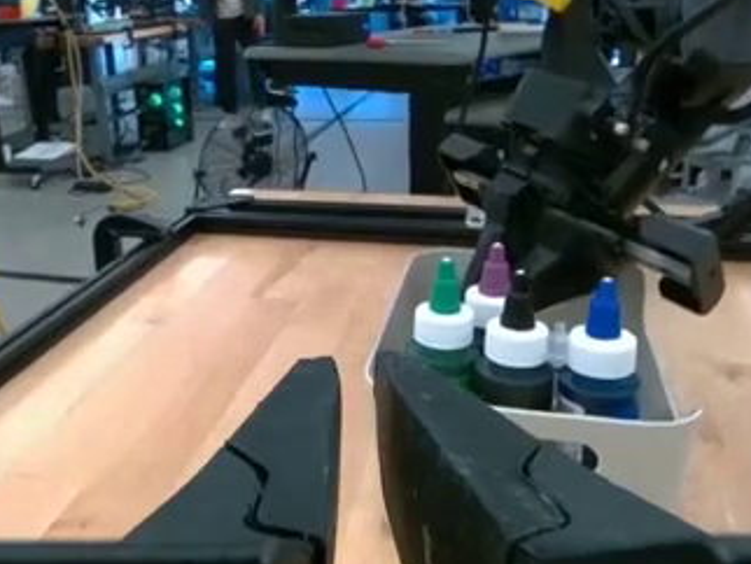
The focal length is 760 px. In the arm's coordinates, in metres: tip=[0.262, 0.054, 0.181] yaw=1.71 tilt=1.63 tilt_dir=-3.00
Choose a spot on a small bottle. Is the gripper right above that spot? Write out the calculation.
Small bottle: at (441, 315)
Spot straight below the gripper: below the image
Gap right in the image ≈ 0.061 m
Gap up in the image ≈ 0.230 m
Image right, in the arm's axes = (cos(yaw), sin(yaw)) = (cos(1.71), sin(1.71)) = (-0.139, 0.990)
Image up, in the arm's axes = (-sin(yaw), cos(yaw)) = (-0.990, -0.139)
Move = gap right * image right + gap up * image up = 0.061 * (-0.139, 0.990) + 0.230 * (-0.990, -0.139) = (-0.236, 0.028) m
New position = tip + move = (0.262, 0.054) + (-0.236, 0.028) = (0.026, 0.082) m
Distance to move = sqrt((-0.236)^2 + 0.028^2) = 0.238 m
Lined up (within 0.02 m)? 0.238 >= 0.02, so no
